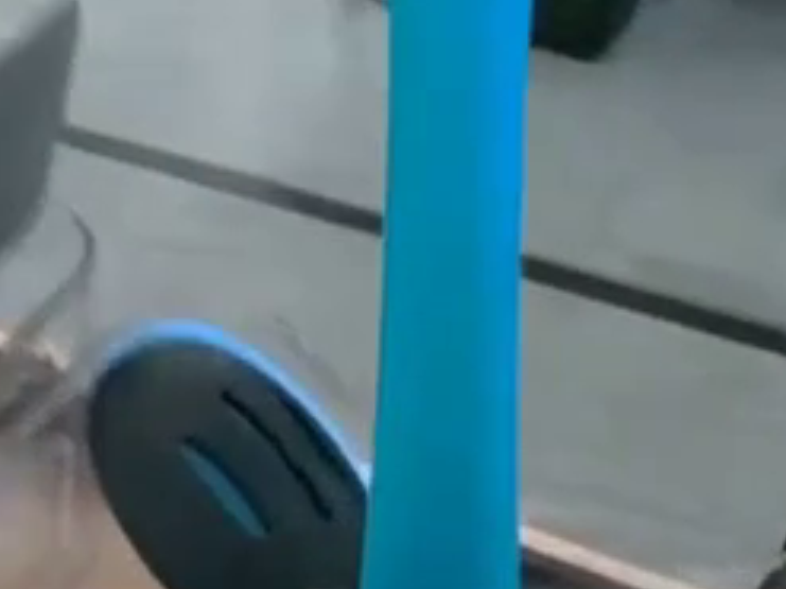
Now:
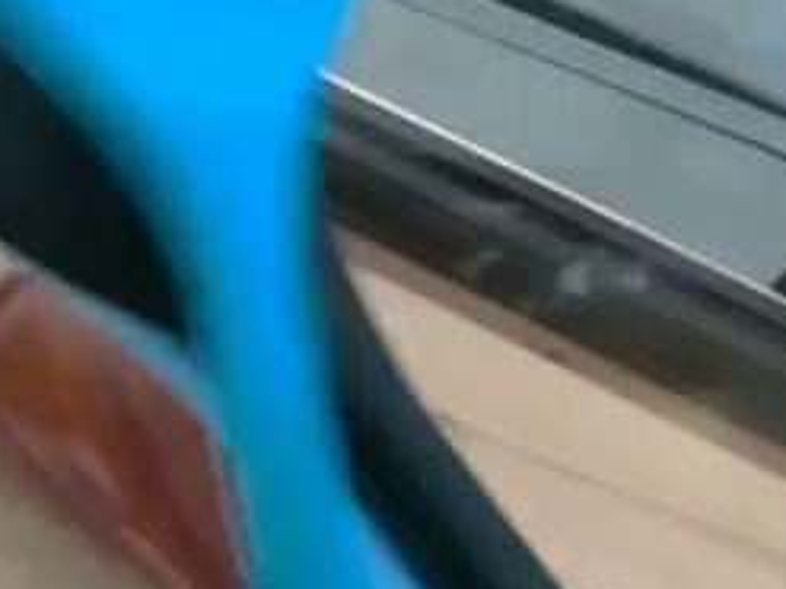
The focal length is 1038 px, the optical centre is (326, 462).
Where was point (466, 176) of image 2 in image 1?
hidden
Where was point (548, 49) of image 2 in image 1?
[604, 325]
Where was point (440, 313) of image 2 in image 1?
out of view
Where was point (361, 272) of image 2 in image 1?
out of view
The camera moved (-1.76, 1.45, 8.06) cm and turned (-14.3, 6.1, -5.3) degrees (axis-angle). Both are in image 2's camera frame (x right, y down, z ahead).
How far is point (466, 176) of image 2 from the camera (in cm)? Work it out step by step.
Same point in image 1: hidden, so can't triangulate
Depth by eye ≈ 23.3 cm
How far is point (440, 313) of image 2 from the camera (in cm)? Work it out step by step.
Same point in image 1: out of view, so can't triangulate
Depth by eye ≈ 22.8 cm
